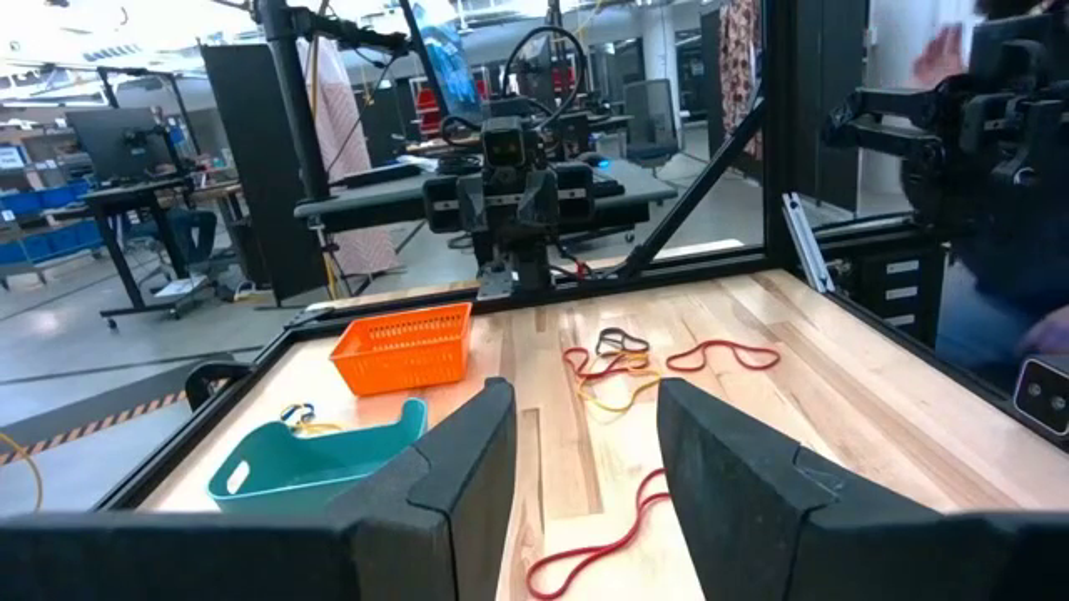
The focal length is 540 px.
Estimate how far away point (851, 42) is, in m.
3.292
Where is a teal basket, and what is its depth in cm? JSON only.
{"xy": [298, 469], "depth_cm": 46.5}
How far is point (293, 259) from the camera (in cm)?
372.1
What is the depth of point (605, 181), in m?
1.145
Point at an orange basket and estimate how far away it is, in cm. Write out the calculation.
Pixel: (403, 349)
Edges: (333, 361), (468, 341)
Size in the image = sqrt((468 - 333)^2 + (361 - 341)^2) = 136 px
Physical size: about 14.7 cm
Depth = focal length * physical size / size in the image = 540 * 14.7 / 136 = 58.4 cm
